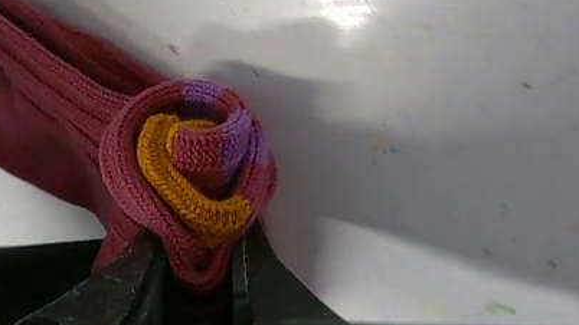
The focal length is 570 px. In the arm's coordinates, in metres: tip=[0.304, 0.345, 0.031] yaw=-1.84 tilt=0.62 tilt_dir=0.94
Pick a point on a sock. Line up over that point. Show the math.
Sock: at (186, 168)
Where the gripper would land: (245, 182)
Error right in the picture ≈ 0.004 m
Error up in the picture ≈ 0.028 m
Picture right, in the arm's axes = (cos(yaw), sin(yaw)) = (cos(-1.84), sin(-1.84)) = (-0.266, -0.964)
Picture up, in the arm's axes = (-sin(yaw), cos(yaw)) = (0.964, -0.266)
Move = error right × picture right + error up × picture up = 0.004 × (-0.266, -0.964) + 0.028 × (0.964, -0.266) = (0.026, -0.011) m
Goal = tip + move = (0.304, 0.345) + (0.026, -0.011) = (0.330, 0.334) m
Distance to move = √(0.026² + (-0.011)²) = 0.028 m
Lined up to begin with (within 0.02 m)? 0.028 ≥ 0.02, so no
